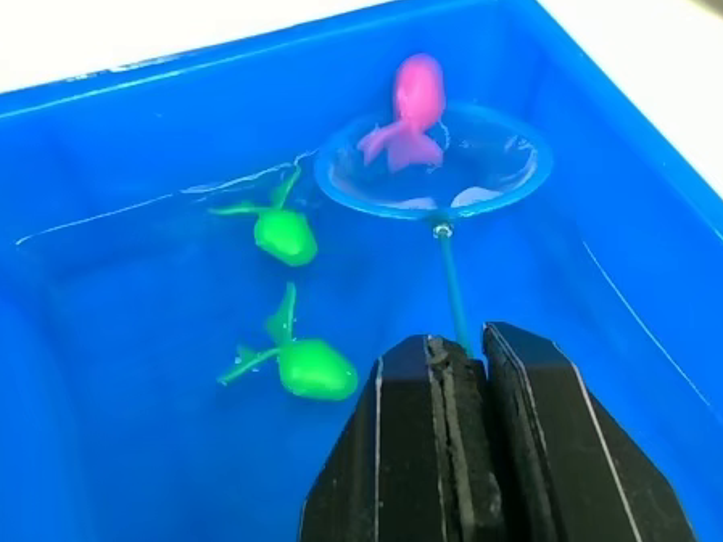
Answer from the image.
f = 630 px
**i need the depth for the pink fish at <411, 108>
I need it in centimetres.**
The pink fish at <411, 108> sits about 20.8 centimetres away.

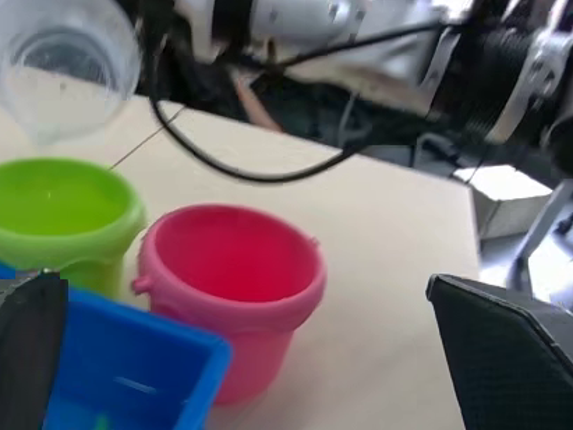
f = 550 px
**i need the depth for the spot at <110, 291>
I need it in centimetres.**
The spot at <110, 291> sits about 35.9 centimetres away.

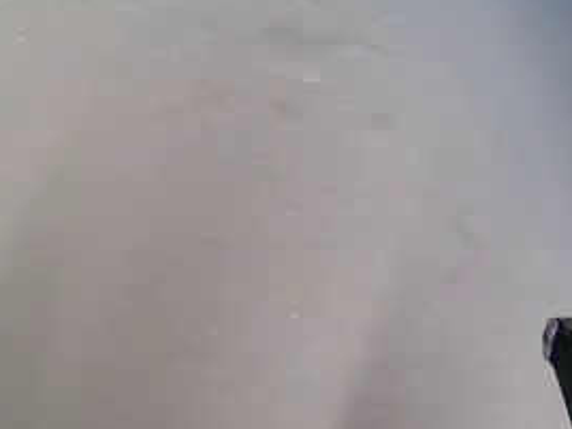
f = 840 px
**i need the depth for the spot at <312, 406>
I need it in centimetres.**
The spot at <312, 406> sits about 17.0 centimetres away.

